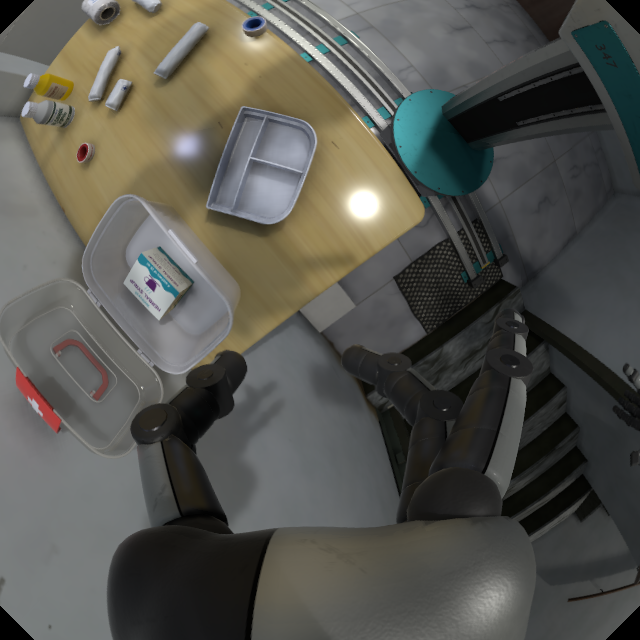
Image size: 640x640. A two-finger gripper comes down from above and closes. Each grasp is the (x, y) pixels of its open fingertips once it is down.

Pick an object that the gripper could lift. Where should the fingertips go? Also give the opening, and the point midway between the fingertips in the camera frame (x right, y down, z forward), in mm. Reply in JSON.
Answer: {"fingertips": [[165, 54], [195, 62]], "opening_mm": 67, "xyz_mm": [-198, -371, 189]}

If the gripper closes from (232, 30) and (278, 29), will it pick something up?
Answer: Yes

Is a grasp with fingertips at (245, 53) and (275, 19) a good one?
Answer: No

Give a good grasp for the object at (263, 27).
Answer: [[236, 34], [274, 23]]

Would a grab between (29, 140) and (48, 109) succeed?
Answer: No

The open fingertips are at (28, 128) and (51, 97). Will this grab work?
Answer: Yes

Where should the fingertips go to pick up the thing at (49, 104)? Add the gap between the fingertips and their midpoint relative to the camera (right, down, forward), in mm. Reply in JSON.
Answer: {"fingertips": [[31, 125], [49, 97]], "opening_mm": 58, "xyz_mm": [-438, -325, 122]}

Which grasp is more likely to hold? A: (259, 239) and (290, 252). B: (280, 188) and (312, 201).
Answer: B

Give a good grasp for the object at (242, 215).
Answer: [[210, 158], [242, 169]]

